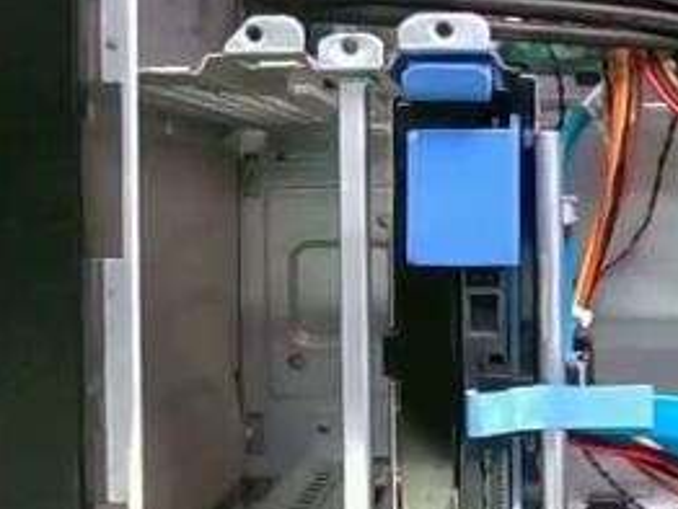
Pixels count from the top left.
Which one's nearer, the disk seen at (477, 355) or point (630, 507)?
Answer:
It's the disk seen at (477, 355).
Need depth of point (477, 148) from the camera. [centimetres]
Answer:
19.2 cm.
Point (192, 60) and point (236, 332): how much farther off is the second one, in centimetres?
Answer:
Around 5.0 cm deeper.
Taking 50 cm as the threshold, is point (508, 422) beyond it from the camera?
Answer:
No
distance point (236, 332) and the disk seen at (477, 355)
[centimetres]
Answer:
approx 16.2 cm
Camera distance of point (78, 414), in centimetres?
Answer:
Estimated at 19.1 cm.
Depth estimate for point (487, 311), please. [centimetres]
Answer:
About 19.9 cm from the camera.
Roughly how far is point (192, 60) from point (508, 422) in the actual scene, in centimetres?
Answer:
It comes to 15.9 cm.
